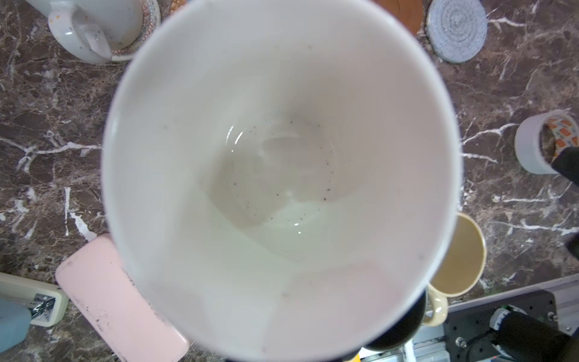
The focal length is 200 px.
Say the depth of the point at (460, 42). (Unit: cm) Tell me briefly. Along the camera's viewing axis, the point at (460, 42) is 31.6 centimetres out.
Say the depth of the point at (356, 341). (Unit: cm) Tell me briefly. Along the camera's viewing axis, the point at (356, 341) is 5.1 centimetres out.
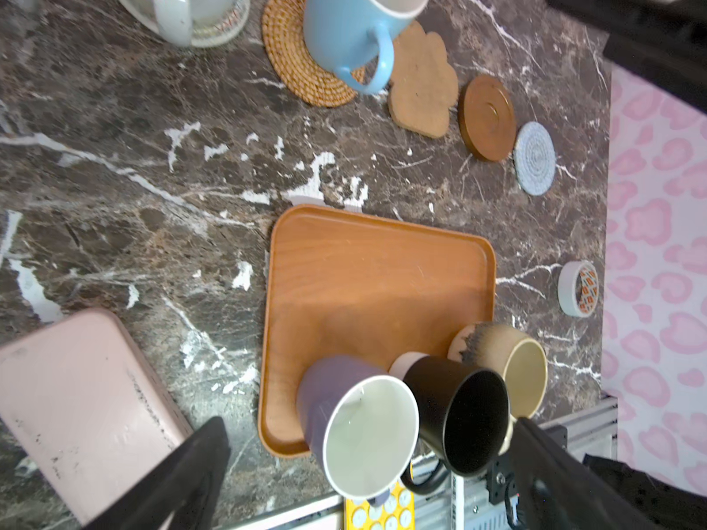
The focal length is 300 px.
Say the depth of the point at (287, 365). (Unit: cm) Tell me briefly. Along the camera's viewing axis, the point at (287, 365) is 28.6 centimetres out.
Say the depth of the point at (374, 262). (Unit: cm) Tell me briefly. Along the camera's viewing axis, the point at (374, 262) is 32.9 centimetres out.
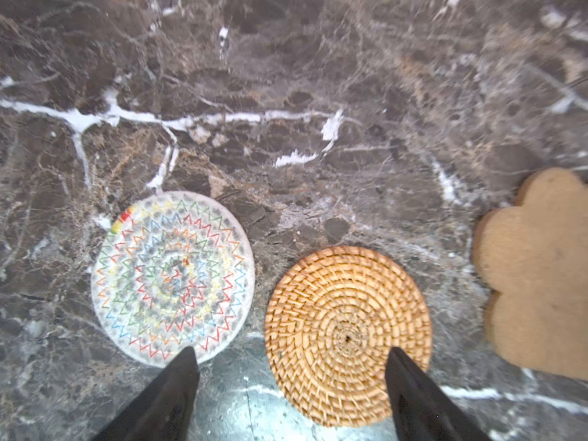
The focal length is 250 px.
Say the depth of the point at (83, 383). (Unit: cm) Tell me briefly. Along the camera's viewing axis, the point at (83, 383) is 16.2 centimetres out.
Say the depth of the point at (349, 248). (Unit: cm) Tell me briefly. Along the camera's viewing axis, the point at (349, 248) is 16.1 centimetres out.
